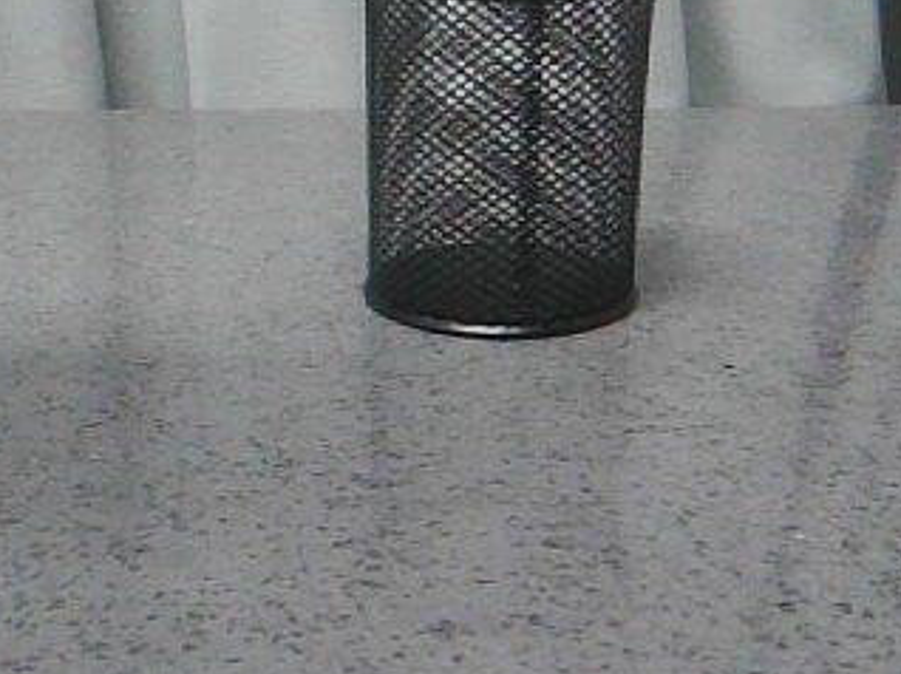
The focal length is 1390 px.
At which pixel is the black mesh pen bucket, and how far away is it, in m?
(519, 219), 0.371 m
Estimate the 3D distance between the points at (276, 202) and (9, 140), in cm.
13.2
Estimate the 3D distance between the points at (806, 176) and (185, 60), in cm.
32.3
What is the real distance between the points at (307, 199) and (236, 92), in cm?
6.2
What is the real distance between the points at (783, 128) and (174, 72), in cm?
31.1
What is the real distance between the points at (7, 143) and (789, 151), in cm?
39.5
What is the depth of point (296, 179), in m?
0.69
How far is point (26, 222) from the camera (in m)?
0.69
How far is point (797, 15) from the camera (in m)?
0.69
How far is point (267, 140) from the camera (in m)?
0.68
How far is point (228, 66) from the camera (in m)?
0.66
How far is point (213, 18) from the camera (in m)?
0.66
